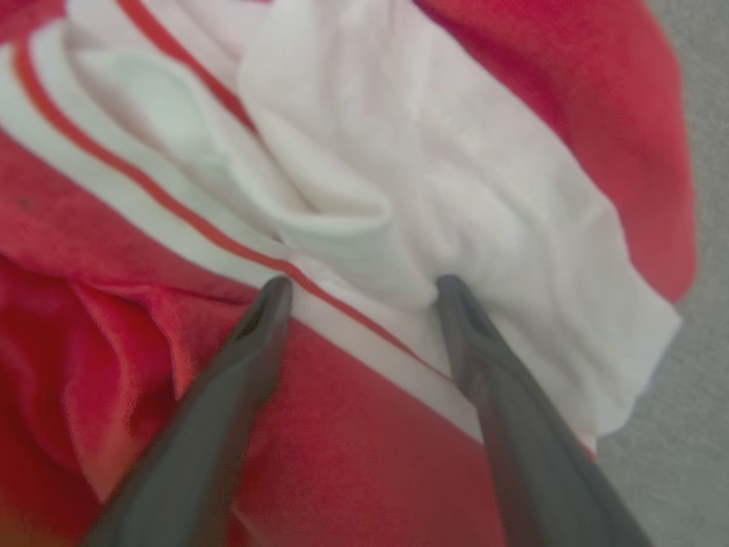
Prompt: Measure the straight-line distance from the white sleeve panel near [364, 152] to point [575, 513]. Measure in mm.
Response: 93

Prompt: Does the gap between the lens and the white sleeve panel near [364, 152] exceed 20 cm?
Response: No.

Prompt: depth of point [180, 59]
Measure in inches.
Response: 4.2

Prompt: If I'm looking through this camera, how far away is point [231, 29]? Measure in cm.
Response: 10.7

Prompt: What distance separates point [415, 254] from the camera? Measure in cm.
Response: 10.2

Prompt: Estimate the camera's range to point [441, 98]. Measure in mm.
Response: 102

